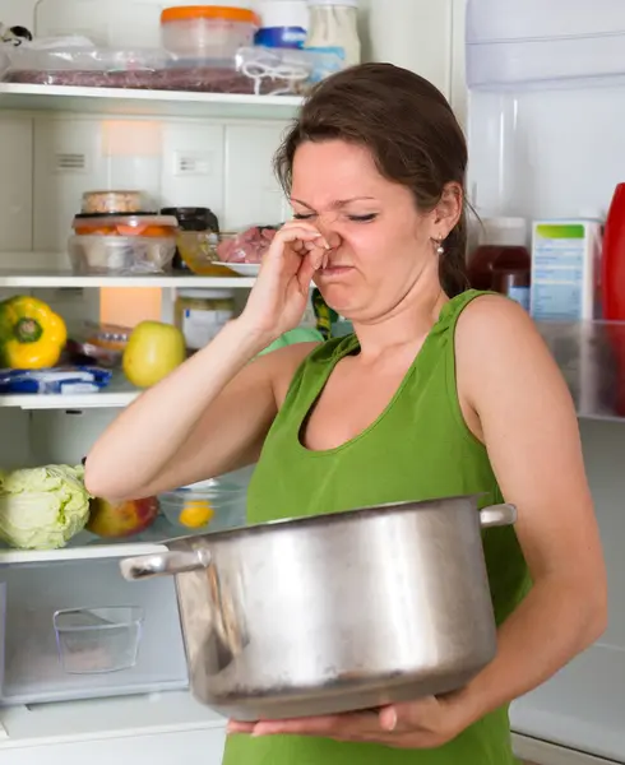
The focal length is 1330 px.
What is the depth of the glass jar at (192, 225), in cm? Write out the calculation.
Edge pixels: (187, 206), (187, 269)
True size ≈ 11.1 cm
Size in pixels = 269 - 206 = 63 px
Depth = focal length × true size / size in pixels = 1330 × 11.1 / 63 = 234.3 cm
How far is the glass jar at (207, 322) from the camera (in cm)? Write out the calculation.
Edge pixels: (195, 288), (195, 351)
True size ≈ 11.4 cm
Size in pixels = 351 - 288 = 63 px
Depth = focal length × true size / size in pixels = 1330 × 11.4 / 63 = 240.7 cm
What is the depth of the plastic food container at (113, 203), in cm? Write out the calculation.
Edge pixels: (81, 203), (153, 201)
True size ≈ 12.8 cm
Size in pixels = √((153 - 81)² + (203 - 201)²) = 72 px
Depth = focal length × true size / size in pixels = 1330 × 12.8 / 72 = 236.4 cm
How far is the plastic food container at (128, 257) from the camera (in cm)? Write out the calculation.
Edge pixels: (68, 254), (173, 256)
True size ≈ 18.1 cm
Size in pixels = √((173 - 68)² + (256 - 254)²) = 105 px
Depth = focal length × true size / size in pixels = 1330 × 18.1 / 105 = 229.3 cm
